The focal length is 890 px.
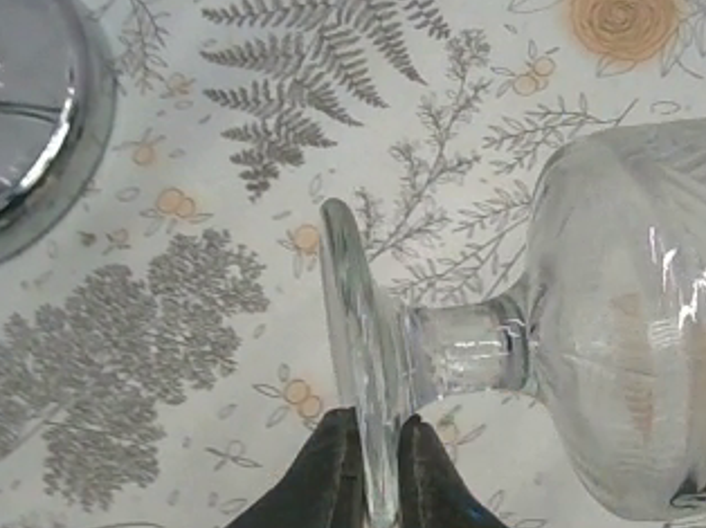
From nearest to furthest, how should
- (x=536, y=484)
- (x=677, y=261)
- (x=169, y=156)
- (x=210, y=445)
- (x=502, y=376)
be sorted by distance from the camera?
(x=677, y=261)
(x=502, y=376)
(x=536, y=484)
(x=210, y=445)
(x=169, y=156)

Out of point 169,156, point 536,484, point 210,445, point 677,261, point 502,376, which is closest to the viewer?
point 677,261

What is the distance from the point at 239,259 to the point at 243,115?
0.201ft

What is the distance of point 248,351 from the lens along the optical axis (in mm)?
340

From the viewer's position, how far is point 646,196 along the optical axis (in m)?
0.127

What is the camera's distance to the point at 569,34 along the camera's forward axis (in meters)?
0.354

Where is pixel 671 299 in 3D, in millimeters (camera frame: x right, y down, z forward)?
(44, 5, 120)

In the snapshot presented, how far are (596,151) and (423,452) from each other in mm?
55

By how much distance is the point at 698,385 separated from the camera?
11.8 centimetres

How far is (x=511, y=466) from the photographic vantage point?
1.021ft

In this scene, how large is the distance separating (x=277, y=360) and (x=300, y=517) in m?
0.243

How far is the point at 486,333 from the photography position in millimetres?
146

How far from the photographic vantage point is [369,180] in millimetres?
351

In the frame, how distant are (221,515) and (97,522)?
4.9 cm

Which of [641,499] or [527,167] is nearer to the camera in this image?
[641,499]

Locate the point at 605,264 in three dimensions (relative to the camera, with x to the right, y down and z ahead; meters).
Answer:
(0.038, 0.000, 0.131)

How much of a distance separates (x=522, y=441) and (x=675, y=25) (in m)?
0.174

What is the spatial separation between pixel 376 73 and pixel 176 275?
114 millimetres

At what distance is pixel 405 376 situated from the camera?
14.2cm

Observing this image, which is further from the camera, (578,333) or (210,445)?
(210,445)

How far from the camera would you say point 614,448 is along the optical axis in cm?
13.1

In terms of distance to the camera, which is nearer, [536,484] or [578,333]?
[578,333]

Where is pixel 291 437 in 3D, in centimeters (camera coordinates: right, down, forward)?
(-2.3, 6.5, 32.8)
